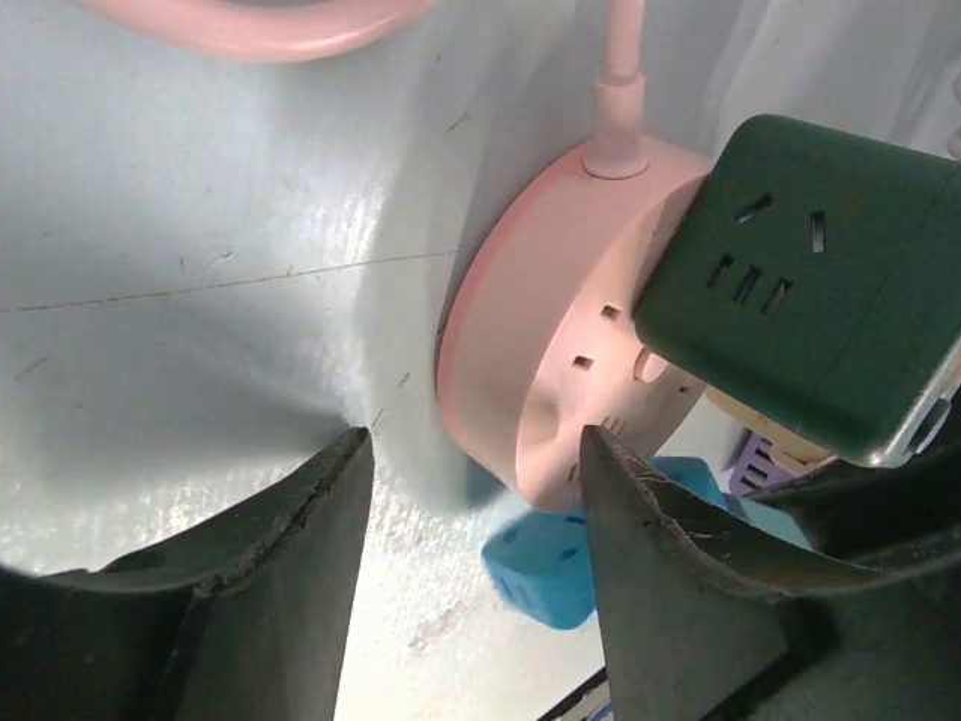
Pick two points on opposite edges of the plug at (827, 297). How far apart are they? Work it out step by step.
Real size: about 5.6 cm
Edge pixels: (762, 415), (910, 150)
Size in pixels = sqrt((910 - 762)^2 + (415 - 150)^2) = 304 px
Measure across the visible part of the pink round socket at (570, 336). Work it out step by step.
Real size: about 9.4 cm
Edge pixels: (567, 510), (575, 149)
Size in pixels = sqrt((575 - 567)^2 + (510 - 149)^2) = 361 px
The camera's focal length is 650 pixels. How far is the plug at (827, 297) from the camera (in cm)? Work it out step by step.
Distance from the camera = focal length * real size / size in pixels = 650 * 5.6 / 304 = 12.0 cm
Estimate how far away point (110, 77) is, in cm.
8.3
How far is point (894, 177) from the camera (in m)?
0.12
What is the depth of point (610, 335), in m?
0.14
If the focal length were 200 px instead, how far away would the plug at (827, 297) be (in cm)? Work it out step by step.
Distance from the camera = focal length * real size / size in pixels = 200 * 5.6 / 304 = 3.7 cm
